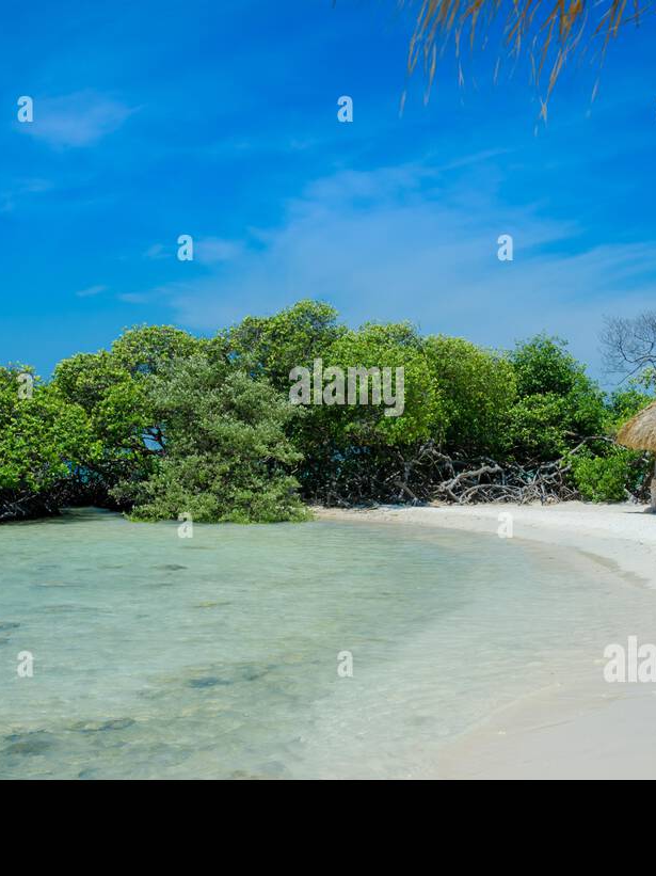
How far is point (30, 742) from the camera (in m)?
5.059
